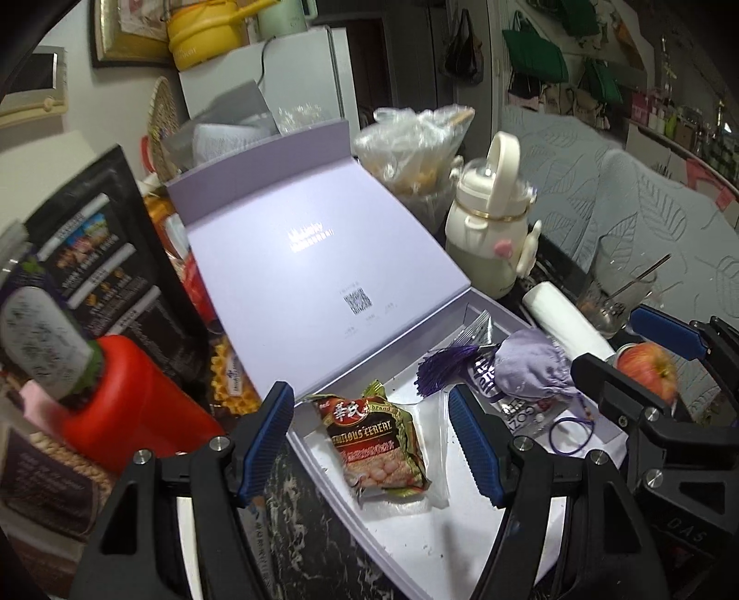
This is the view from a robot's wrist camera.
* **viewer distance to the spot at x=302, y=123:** 47.6 cm
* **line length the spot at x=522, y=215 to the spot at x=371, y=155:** 19.3 cm
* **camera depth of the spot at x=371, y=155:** 31.5 cm
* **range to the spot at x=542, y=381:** 17.9 cm
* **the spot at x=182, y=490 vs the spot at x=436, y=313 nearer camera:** The spot at x=182, y=490
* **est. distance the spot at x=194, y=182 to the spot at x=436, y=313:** 27.5 cm
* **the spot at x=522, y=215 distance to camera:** 25.0 cm
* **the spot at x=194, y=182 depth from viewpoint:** 22.7 cm
